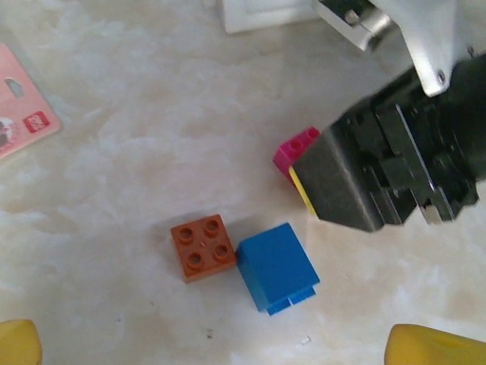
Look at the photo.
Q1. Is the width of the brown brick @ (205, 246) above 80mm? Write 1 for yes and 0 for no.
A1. 0

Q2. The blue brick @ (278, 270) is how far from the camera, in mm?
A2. approximately 204mm

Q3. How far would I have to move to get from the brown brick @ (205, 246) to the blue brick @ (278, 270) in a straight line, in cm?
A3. approximately 4.4cm

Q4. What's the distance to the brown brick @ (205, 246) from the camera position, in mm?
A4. approximately 219mm

